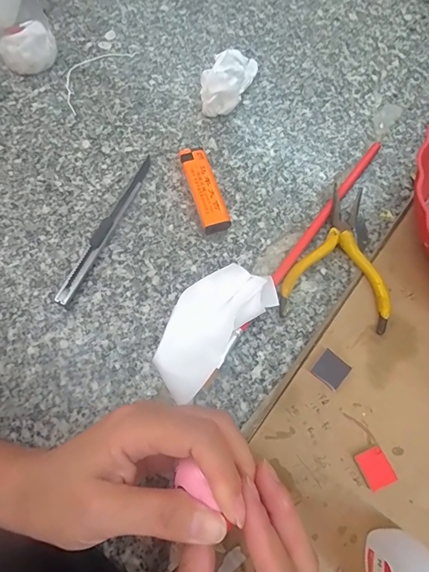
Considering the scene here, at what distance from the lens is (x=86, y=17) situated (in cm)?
41.2

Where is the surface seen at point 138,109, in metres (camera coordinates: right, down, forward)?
(-0.074, -0.171, 0.365)

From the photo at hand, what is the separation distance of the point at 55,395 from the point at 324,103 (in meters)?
0.352

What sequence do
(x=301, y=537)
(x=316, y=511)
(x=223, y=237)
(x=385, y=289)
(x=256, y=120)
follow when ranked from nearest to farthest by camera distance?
1. (x=301, y=537)
2. (x=316, y=511)
3. (x=385, y=289)
4. (x=223, y=237)
5. (x=256, y=120)

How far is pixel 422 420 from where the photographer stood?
255 millimetres

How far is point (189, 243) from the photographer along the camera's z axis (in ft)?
1.025

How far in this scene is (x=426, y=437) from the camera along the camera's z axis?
25.1 centimetres

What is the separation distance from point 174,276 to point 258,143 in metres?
0.151

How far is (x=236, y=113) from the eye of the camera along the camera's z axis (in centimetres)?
36.2

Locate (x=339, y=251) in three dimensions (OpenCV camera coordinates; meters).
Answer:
(0.103, -0.028, 0.308)

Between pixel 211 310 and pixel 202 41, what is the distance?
30.3cm

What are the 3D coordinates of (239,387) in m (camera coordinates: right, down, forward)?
(0.018, 0.073, 0.271)

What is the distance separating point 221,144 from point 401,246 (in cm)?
18.0

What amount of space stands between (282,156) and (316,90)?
90mm

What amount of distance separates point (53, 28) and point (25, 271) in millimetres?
281

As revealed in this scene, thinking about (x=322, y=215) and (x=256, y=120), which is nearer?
(x=322, y=215)

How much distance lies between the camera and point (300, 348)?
0.919 feet

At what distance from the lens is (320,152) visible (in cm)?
34.6

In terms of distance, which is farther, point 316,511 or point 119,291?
point 119,291

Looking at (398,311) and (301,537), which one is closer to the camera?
(301,537)

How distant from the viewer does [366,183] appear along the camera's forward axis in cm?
33.4

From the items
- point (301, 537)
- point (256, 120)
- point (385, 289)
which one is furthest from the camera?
point (256, 120)

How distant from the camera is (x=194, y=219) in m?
0.320
